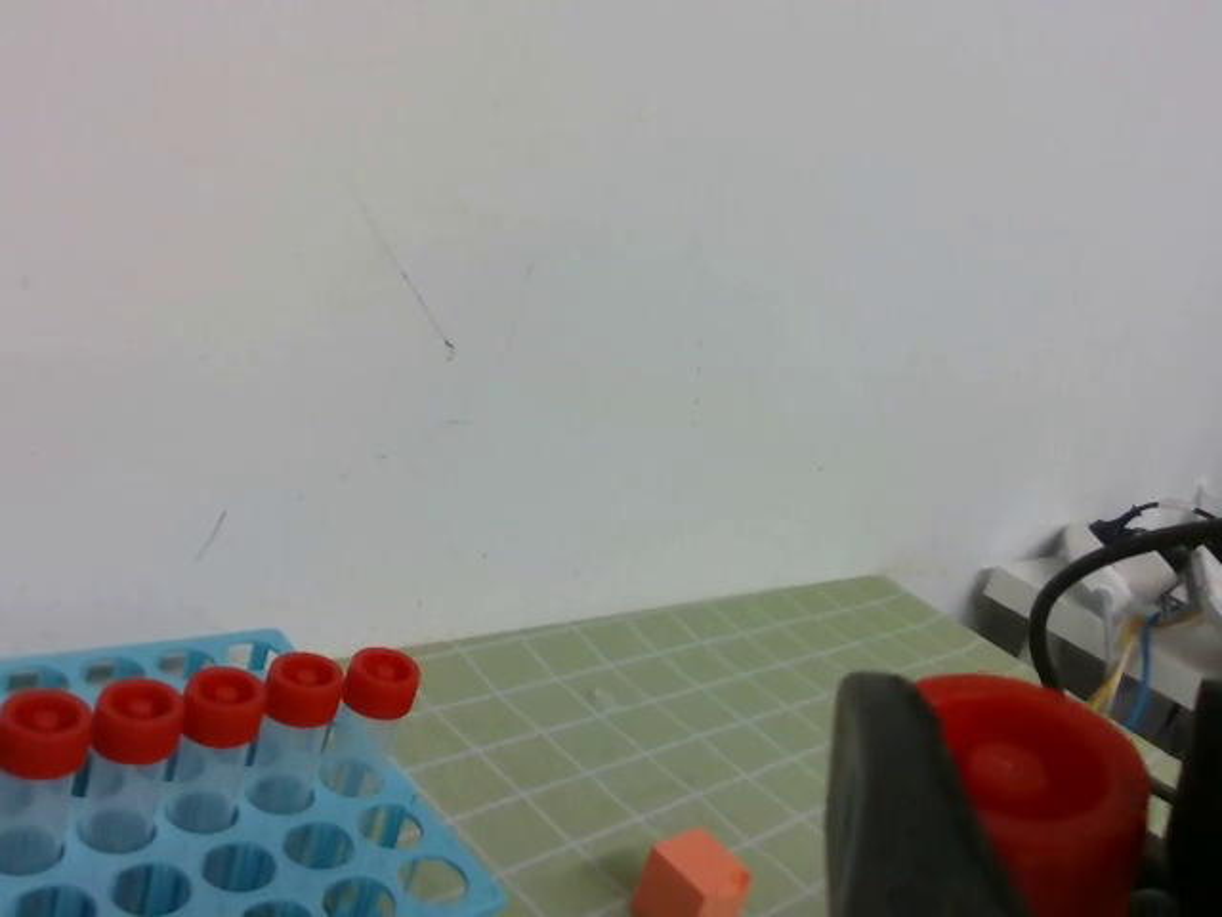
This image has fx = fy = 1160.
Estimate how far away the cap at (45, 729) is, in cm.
39.5
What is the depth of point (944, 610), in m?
1.126
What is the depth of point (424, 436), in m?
0.630
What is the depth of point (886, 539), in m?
1.002
